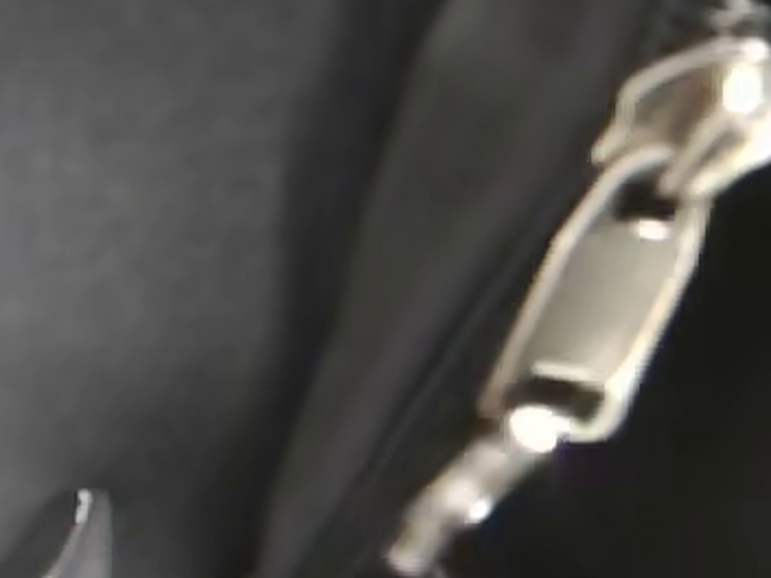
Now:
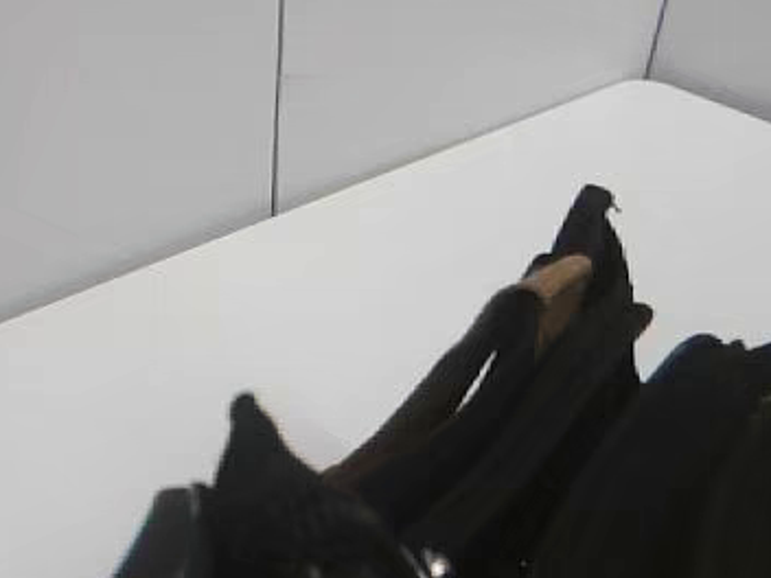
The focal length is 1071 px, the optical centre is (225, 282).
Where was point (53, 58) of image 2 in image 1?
out of view
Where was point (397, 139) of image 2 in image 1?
out of view
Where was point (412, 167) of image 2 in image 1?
out of view
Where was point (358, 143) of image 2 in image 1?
out of view
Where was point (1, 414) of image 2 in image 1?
out of view
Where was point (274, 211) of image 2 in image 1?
out of view
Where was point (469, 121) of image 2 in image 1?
out of view
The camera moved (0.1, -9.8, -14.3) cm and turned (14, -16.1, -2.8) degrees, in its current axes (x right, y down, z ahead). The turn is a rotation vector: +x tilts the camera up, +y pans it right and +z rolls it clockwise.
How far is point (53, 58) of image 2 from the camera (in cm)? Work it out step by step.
Match in image 1: out of view, so can't triangulate
Depth by eye ≈ 50.3 cm
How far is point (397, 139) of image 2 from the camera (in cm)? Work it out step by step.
Match in image 1: out of view, so can't triangulate
Depth by eye ≈ 67.2 cm
